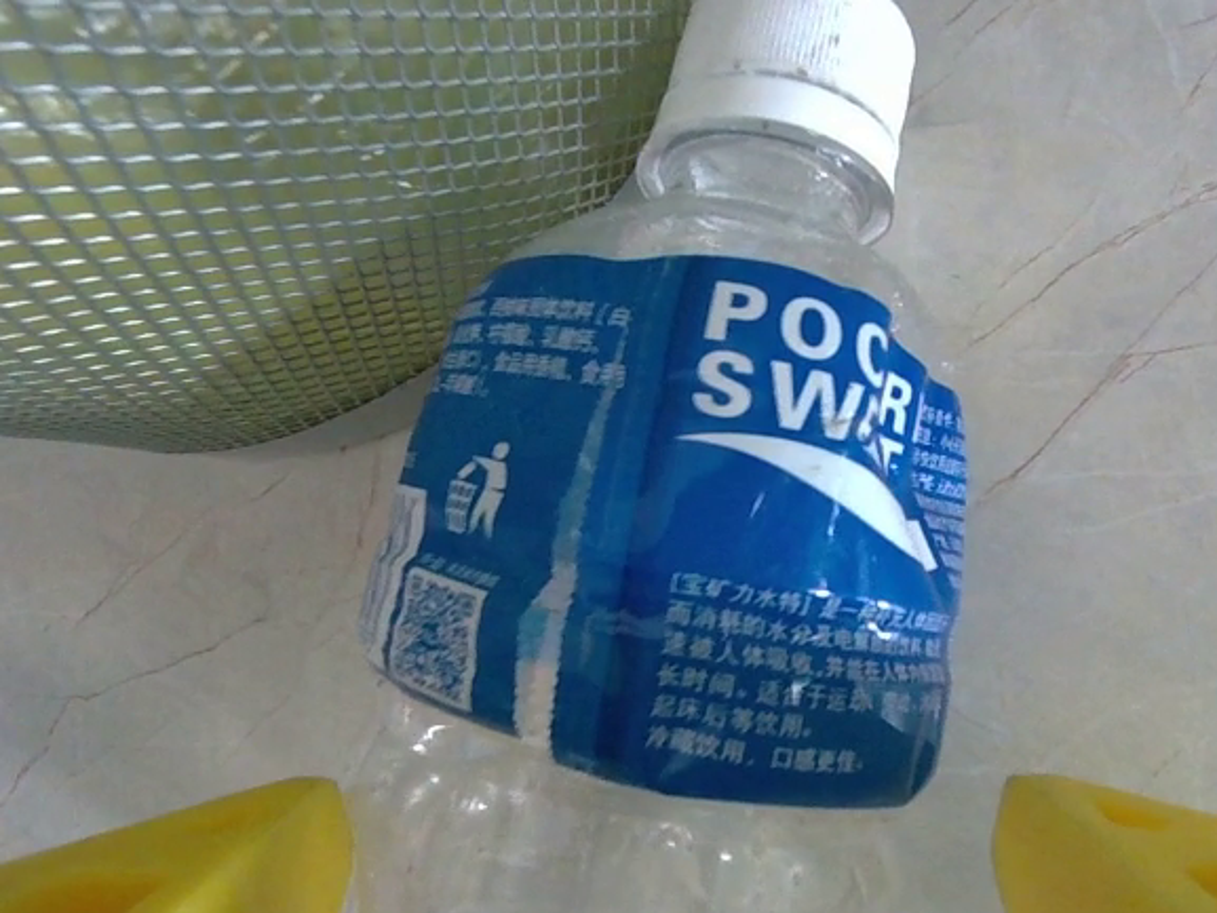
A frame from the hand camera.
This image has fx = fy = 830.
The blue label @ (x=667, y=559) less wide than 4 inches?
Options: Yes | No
Yes
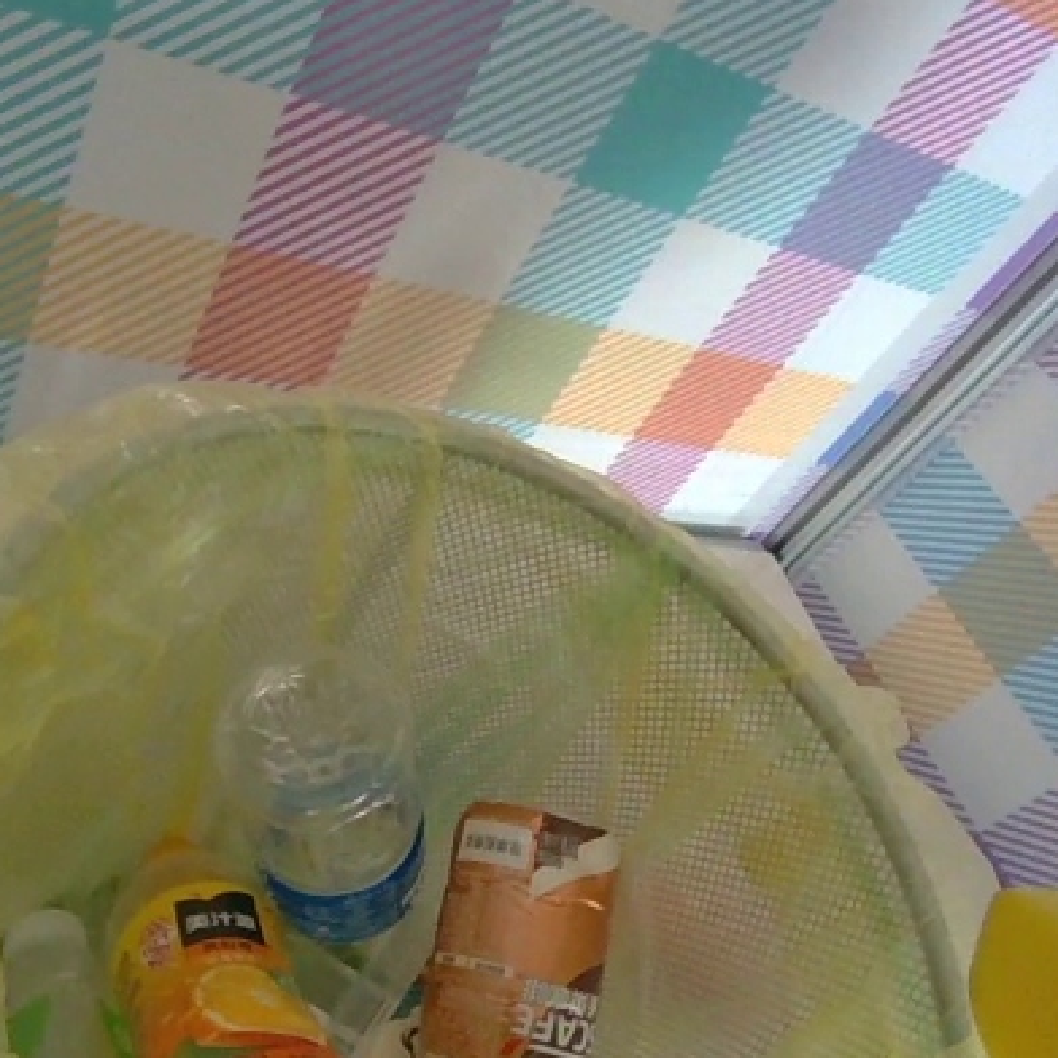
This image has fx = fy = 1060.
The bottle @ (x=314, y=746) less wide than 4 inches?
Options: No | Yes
Yes
